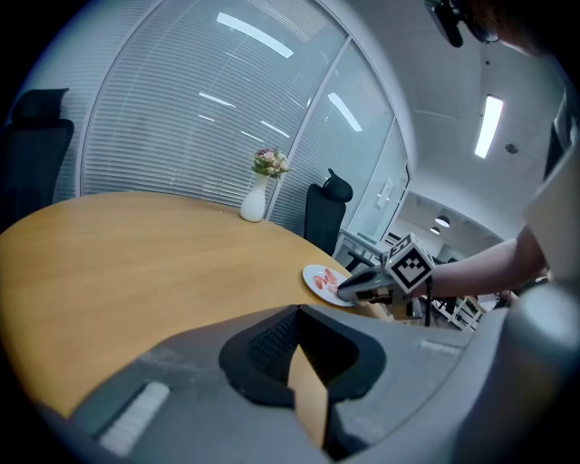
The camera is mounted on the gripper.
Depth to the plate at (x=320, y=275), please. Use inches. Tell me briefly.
Relative to the camera, the plate at (x=320, y=275) sits at a depth of 13.5 in.
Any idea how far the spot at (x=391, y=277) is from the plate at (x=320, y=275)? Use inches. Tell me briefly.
The 3D distance between the spot at (x=391, y=277) and the plate at (x=320, y=275) comes to 6.7 in.
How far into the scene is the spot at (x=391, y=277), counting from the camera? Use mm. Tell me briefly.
The camera sees the spot at (x=391, y=277) at a depth of 218 mm.
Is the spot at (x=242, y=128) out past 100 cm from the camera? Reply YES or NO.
NO
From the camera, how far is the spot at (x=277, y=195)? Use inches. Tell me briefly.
The camera is separated from the spot at (x=277, y=195) by 32.4 in.
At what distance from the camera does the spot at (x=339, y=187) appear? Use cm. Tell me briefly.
The spot at (x=339, y=187) lies at roughly 85.6 cm from the camera.
